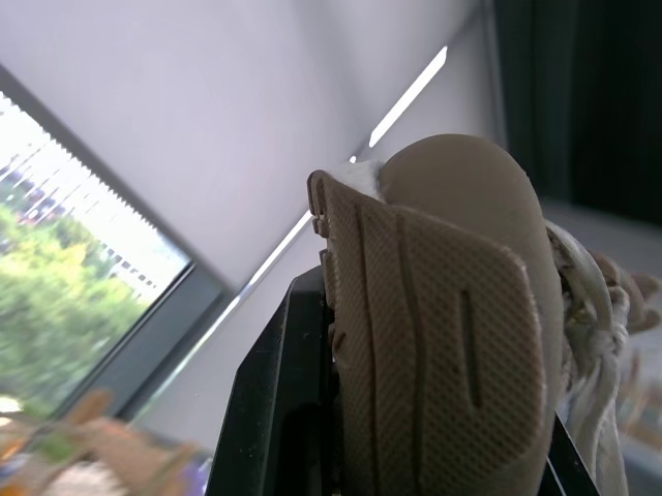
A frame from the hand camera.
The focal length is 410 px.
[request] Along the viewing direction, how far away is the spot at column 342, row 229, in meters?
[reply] That's 0.064 meters.
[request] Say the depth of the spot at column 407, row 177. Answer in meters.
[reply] Roughly 0.071 meters.
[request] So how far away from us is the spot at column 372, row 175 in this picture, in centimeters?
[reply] About 7.3 centimeters from the camera.
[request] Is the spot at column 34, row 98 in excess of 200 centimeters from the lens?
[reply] no
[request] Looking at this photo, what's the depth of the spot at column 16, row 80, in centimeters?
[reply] About 79.3 centimeters.
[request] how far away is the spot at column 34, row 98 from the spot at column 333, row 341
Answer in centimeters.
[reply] Looks like 102.3 centimeters.
